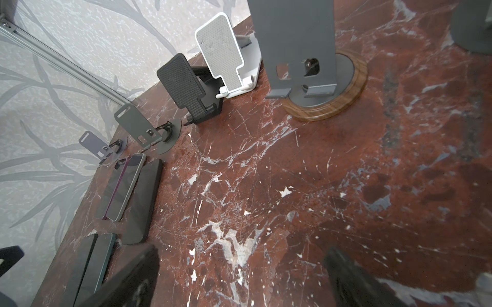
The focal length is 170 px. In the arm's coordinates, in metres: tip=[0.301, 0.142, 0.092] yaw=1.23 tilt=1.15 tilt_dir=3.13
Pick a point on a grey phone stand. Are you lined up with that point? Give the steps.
Grey phone stand: at (147, 135)
Going straight down, the gripper lands at: (293, 261)
Offset right in the picture ≈ -0.239 m
Offset up in the picture ≈ 0.208 m
Picture right, in the arm's axes = (cos(yaw), sin(yaw)) = (cos(1.23), sin(1.23)) = (0.334, 0.942)
Picture up, in the arm's axes = (-sin(yaw), cos(yaw)) = (-0.942, 0.334)
Move = offset right × picture right + offset up × picture up = -0.239 × (0.334, 0.942) + 0.208 × (-0.942, 0.334) = (-0.276, -0.156) m
Target = tip + move = (0.301, 0.142) + (-0.276, -0.156) = (0.025, -0.014) m
Length of the move = √((-0.276)² + (-0.156)²) = 0.317 m
Lined up (within 0.02 m)? 0.317 ≥ 0.02, so no
